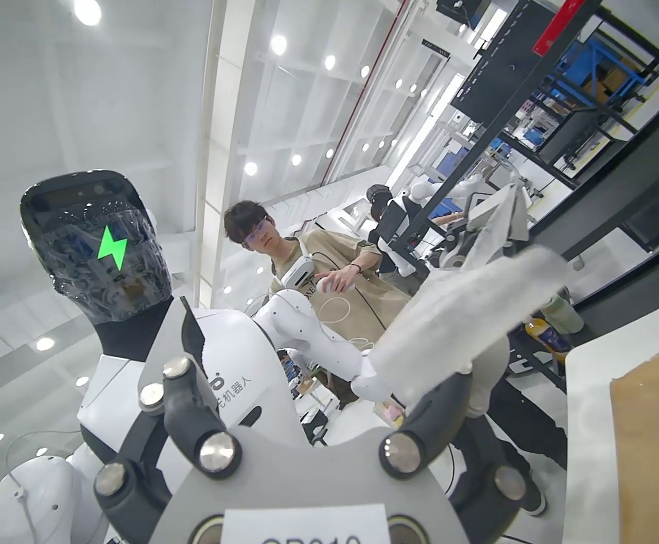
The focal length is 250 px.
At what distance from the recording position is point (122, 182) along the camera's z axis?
14.07 inches

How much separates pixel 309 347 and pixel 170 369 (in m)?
0.50

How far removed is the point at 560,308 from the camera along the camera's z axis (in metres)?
0.73

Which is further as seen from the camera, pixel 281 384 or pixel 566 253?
pixel 566 253

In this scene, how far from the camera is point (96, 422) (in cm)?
30.4

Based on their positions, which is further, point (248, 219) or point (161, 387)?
point (248, 219)

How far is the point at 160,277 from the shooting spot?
1.319 ft

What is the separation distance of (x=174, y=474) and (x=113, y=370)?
184 millimetres

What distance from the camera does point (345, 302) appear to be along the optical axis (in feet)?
2.76

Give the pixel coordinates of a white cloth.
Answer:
(463, 309)

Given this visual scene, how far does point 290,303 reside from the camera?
53.8 cm

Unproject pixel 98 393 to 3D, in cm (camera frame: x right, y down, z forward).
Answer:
(-31.9, 17.6, 33.2)

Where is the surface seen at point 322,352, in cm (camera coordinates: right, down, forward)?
(-0.7, 19.1, 56.4)

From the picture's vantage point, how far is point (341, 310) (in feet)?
2.73

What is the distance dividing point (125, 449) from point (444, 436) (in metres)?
0.09

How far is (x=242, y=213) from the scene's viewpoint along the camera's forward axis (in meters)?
1.03

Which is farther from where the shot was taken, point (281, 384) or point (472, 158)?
point (472, 158)

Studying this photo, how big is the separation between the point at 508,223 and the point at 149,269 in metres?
0.47
